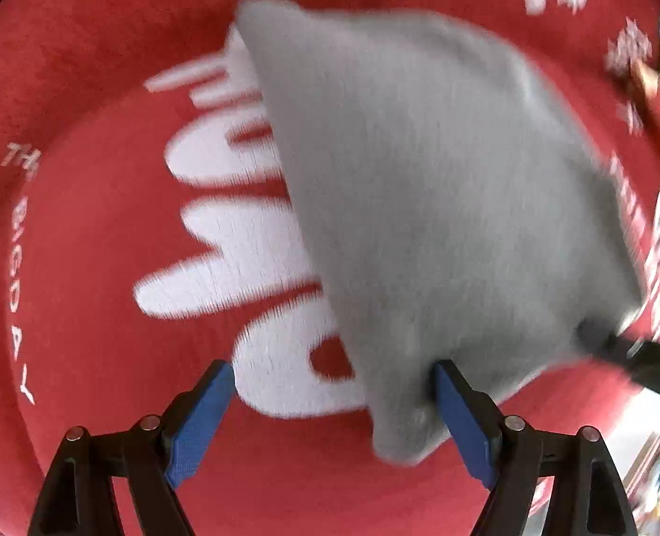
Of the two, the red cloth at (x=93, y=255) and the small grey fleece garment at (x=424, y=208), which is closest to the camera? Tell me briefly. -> The nearer one is the small grey fleece garment.
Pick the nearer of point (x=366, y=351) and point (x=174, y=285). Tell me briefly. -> Point (x=366, y=351) sits closer.
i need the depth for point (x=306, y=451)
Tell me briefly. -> Roughly 5.0 in.
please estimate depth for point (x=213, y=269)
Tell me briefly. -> 5.8 in from the camera.
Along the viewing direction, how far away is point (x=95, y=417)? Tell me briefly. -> 4.8 in.
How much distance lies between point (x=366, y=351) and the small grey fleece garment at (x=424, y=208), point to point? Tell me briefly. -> 2.6 in
